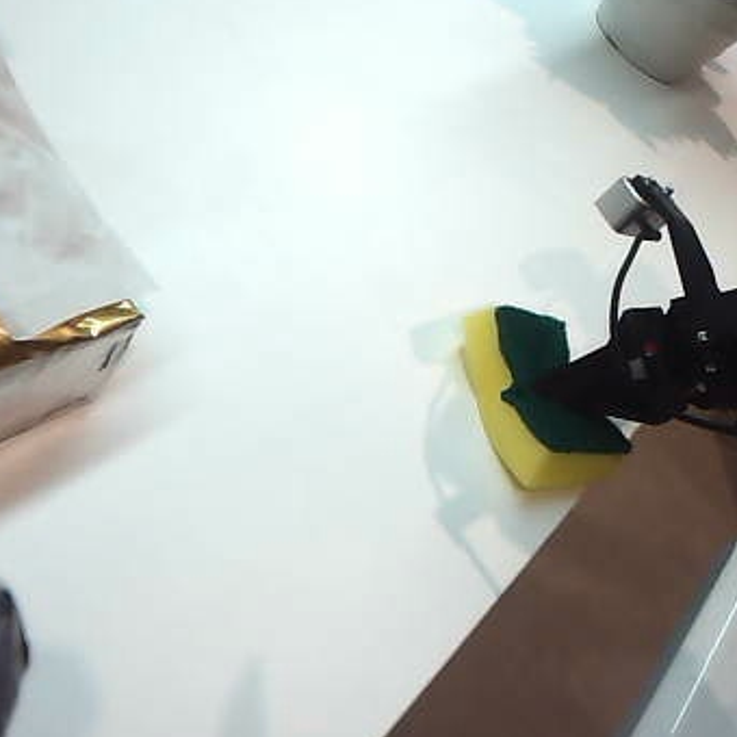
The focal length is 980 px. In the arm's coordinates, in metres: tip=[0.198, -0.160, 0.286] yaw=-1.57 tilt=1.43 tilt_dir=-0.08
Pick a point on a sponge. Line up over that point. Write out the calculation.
Sponge: pixel (540, 406)
Spot straight below the gripper: below the image
Error right in the image ≈ 0.185 m
Error up in the image ≈ 0.303 m
Image right, in the arm's axes = (cos(yaw), sin(yaw)) = (cos(-1.57), sin(-1.57)) = (0.001, -1.000)
Image up, in the arm's axes = (-sin(yaw), cos(yaw)) = (1.000, 0.001)
Move = error right × image right + error up × image up = 0.185 × (0.001, -1.000) + 0.303 × (1.000, 0.001) = (0.303, -0.185) m
Target = tip + move = (0.198, -0.160) + (0.303, -0.185) = (0.501, -0.345) m
Distance to move = √(0.303² + (-0.185)²) = 0.355 m
Lined up before the move (within 0.02 m)? 0.355 ≥ 0.02, so no
